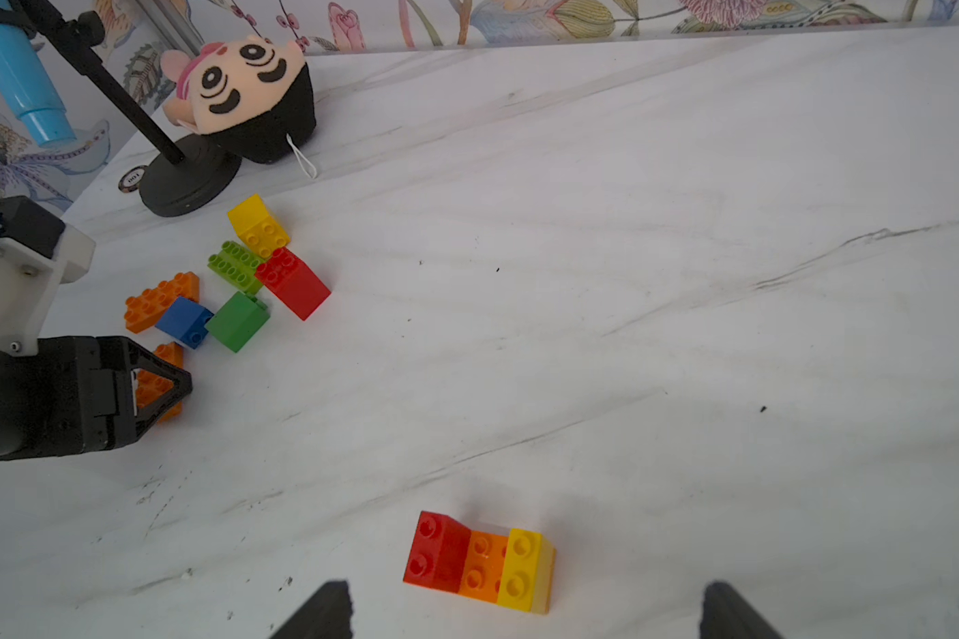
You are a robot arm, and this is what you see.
If a sheet slid horizontally across the camera's lens and covered the plush doll at (x=241, y=98) before the small yellow lego brick at (x=527, y=567), which side did it come in from, right or left? left
If a scanner read the photo column by column starting from the right, which would it reach first: the plush doll at (x=241, y=98) or the small yellow lego brick at (x=527, y=567)? the small yellow lego brick
Would a camera move just long enough to touch the plush doll at (x=241, y=98) be too short to touch the small yellow lego brick at (x=527, y=567)? no
Is the orange brick at (x=145, y=306) more or less of a hazard to an arm working on the right side of the view than to one on the left? less
